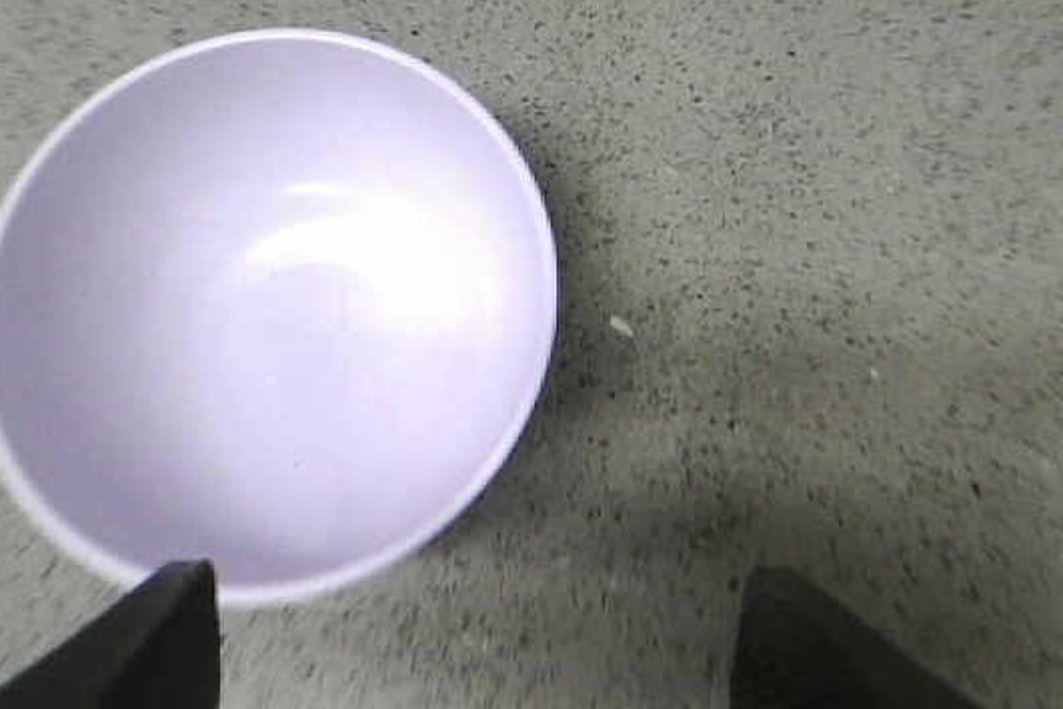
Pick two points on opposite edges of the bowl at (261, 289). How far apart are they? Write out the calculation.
Physical size ≈ 13.9 cm
Edges: (261, 31), (261, 601)
Size in the image = 601 - 31 = 570 px
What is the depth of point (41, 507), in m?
0.218
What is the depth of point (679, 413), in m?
0.273
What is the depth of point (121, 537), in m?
0.223
